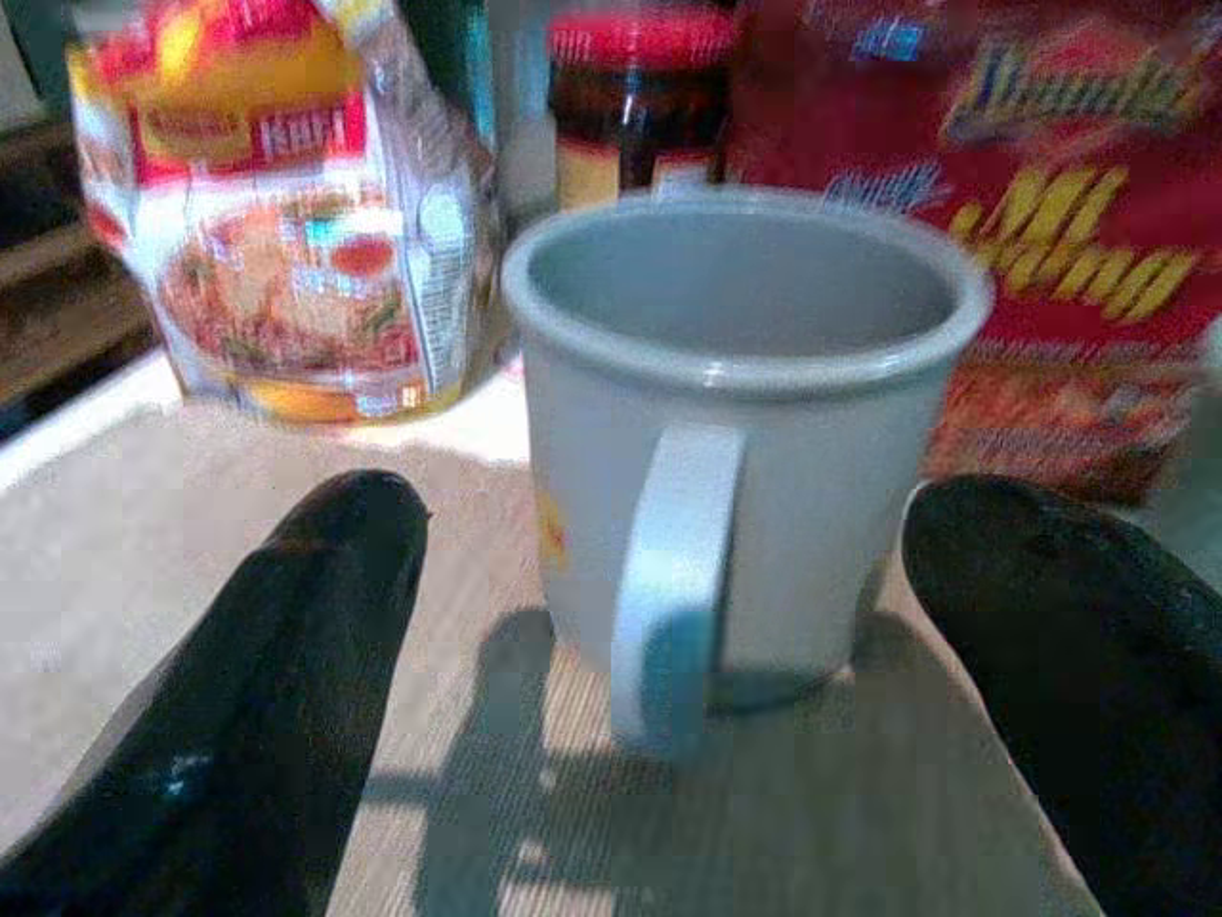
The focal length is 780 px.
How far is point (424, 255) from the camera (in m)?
0.216
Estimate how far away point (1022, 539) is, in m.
0.082
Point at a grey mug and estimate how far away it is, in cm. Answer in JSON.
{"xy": [737, 440], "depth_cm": 10.5}
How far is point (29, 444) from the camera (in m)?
0.225
